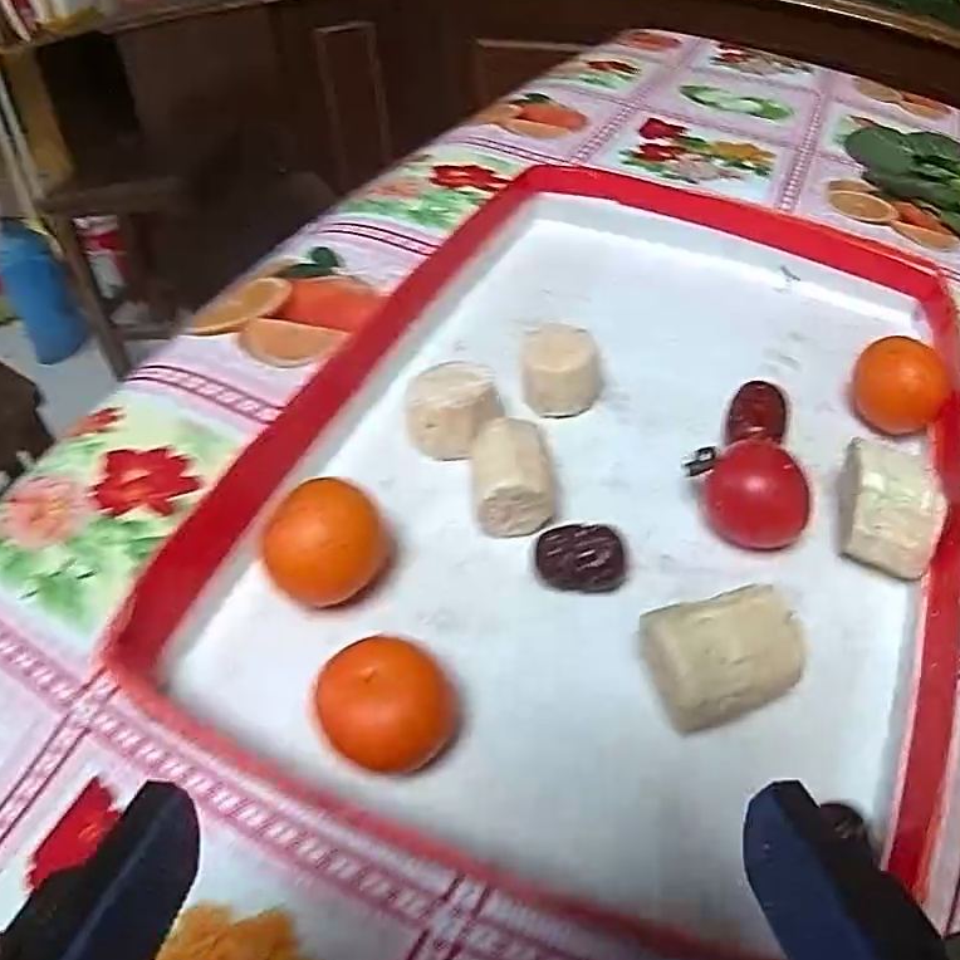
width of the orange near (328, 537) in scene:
3.4 centimetres.
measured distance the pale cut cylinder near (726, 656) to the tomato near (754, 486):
5.8 centimetres.
